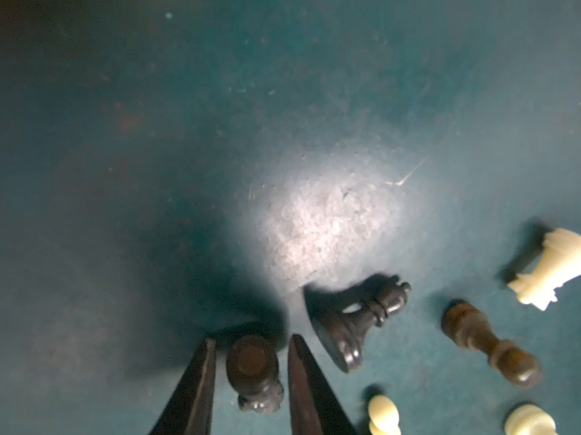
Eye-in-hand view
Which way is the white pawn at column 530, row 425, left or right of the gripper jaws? right
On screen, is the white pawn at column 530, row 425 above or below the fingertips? Below.
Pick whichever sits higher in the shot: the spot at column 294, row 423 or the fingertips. The fingertips.
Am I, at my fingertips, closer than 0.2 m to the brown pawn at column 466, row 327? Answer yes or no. Yes.
